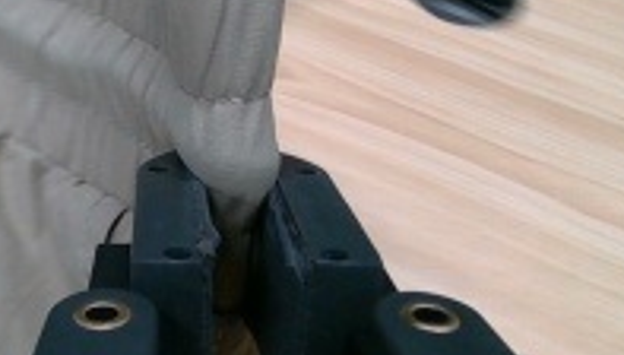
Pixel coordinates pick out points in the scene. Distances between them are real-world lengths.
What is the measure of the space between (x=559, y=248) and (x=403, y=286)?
0.180ft

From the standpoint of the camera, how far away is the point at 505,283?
0.752 feet

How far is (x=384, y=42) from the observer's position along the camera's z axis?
0.950 feet

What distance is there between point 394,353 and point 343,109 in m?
0.198

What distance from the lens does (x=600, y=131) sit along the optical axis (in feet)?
0.907

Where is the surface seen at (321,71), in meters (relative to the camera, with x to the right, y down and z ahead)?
(0.003, -0.041, 0.274)

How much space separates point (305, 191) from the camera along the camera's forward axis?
0.098m

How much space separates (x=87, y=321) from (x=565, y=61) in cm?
26.6

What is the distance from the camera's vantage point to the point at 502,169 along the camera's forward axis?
10.14 inches

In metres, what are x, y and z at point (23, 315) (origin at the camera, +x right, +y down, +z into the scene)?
(-0.081, 0.039, 0.184)

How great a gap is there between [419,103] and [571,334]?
9.6 cm

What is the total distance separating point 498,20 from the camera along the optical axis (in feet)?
1.013

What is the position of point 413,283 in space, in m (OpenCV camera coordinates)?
(0.030, 0.033, 0.222)

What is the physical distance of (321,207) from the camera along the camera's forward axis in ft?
0.309

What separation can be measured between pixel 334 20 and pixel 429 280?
12.2 cm

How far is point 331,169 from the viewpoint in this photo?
24.5cm

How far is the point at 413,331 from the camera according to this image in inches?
2.87

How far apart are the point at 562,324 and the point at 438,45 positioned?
12.1 centimetres
